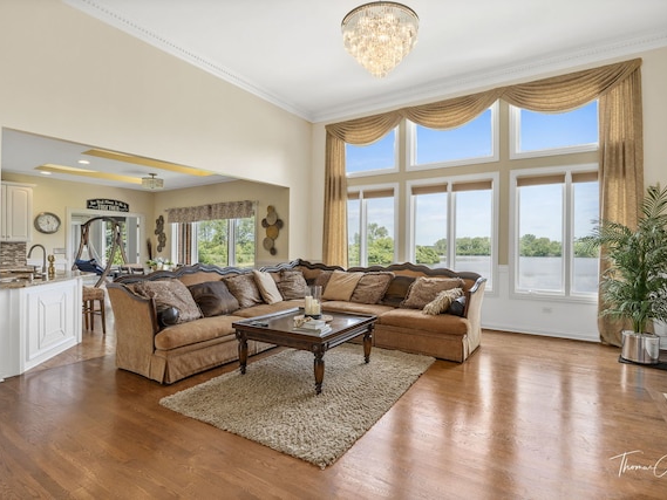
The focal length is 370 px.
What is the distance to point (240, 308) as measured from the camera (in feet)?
14.7

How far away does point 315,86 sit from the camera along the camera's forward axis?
223 inches

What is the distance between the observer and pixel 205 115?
5014 mm

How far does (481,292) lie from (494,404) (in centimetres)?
178

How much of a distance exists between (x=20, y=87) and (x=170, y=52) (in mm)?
1705

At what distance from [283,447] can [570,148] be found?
4987mm

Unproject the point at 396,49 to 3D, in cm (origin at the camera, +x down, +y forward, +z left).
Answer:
(-188, 346, -60)

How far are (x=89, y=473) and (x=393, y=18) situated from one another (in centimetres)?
401

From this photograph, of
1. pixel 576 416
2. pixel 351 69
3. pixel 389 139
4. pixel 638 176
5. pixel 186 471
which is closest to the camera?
pixel 186 471

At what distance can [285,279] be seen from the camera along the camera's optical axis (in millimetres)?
5467

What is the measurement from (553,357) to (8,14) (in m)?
6.18

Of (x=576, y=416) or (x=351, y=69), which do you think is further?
(x=351, y=69)

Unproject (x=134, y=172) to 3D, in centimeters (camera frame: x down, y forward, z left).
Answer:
(-158, 771, 407)

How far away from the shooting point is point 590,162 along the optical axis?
15.4ft

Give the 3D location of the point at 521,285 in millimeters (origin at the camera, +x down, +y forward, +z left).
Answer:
(500, 5213, -2673)

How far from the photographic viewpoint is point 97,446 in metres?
2.27

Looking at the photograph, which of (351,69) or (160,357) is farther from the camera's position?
(351,69)

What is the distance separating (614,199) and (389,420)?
3975mm

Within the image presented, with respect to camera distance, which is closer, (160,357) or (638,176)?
(160,357)

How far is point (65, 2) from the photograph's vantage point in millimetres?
3603

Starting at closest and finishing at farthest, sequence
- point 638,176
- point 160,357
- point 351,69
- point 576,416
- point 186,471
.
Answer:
point 186,471 < point 576,416 < point 160,357 < point 638,176 < point 351,69

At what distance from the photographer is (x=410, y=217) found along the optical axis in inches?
237

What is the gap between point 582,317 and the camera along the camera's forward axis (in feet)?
15.6
